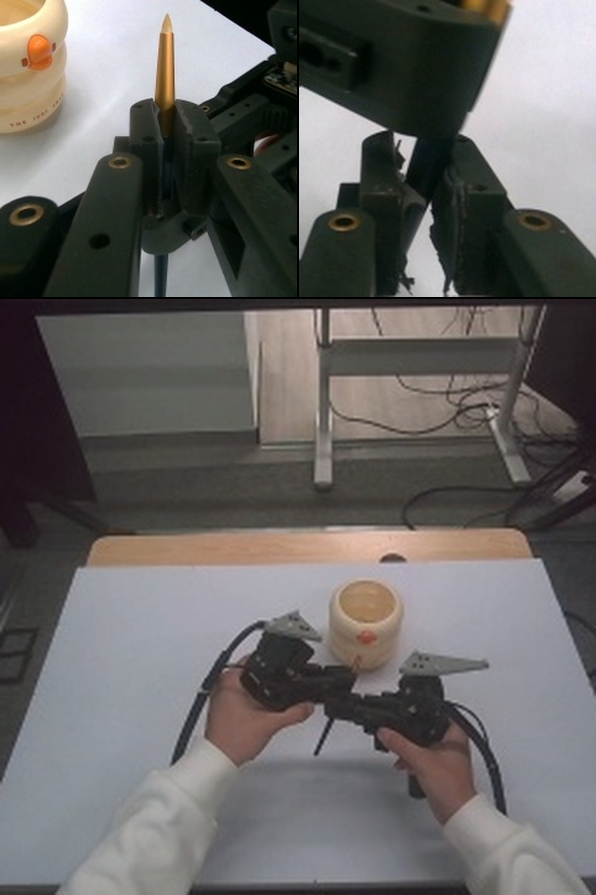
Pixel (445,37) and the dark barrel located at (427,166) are 3 cm apart.
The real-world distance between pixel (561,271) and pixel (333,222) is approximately 4 cm.
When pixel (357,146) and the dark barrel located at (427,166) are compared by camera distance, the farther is pixel (357,146).
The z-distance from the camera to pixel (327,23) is 7 cm.
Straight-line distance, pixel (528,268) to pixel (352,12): 5 cm.
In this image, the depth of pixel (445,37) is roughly 7 cm.
